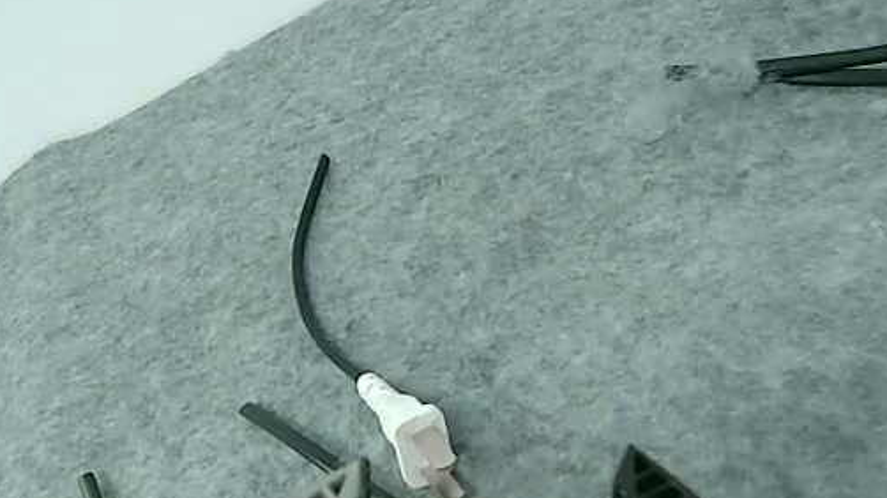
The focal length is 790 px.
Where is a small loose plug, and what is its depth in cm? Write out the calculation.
Pixel: (419, 449)
Opposite edges: (393, 446), (445, 420)
Size in pixels = sqrt((445 - 393)^2 + (446 - 420)^2) = 58 px
Actual size: about 1.5 cm
Distance from the camera = focal length * actual size / size in pixels = 790 * 1.5 / 58 = 20.4 cm
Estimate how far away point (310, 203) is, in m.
0.306
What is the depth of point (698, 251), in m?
0.228
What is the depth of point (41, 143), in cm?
41.3
